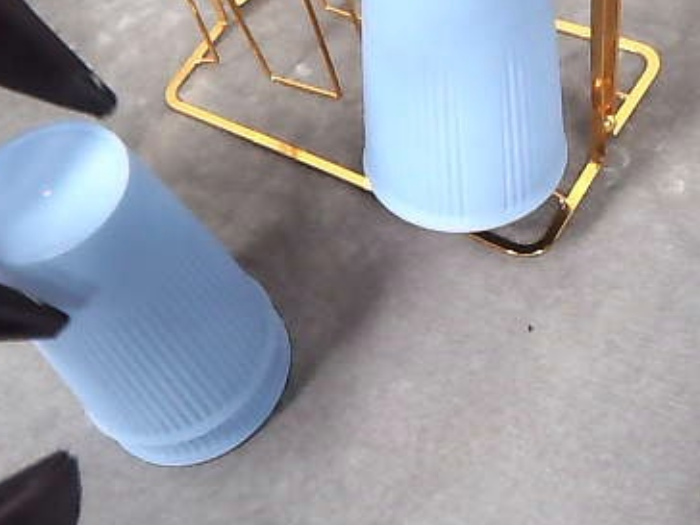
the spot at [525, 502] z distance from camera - 0.31 m
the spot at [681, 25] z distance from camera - 0.41 m
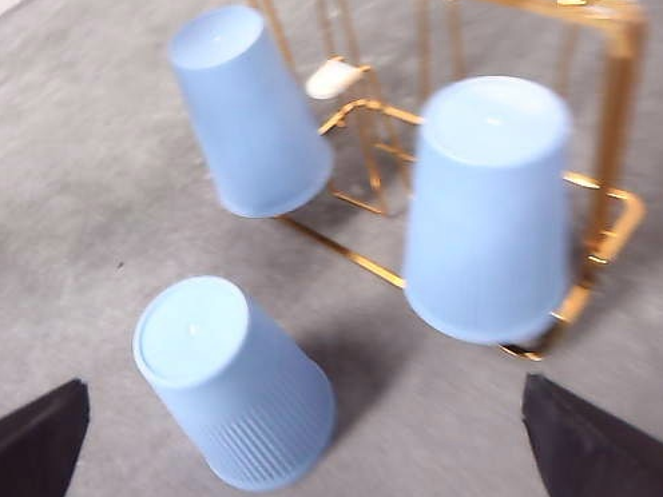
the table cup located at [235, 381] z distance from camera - 0.26 m
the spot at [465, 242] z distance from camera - 0.26 m
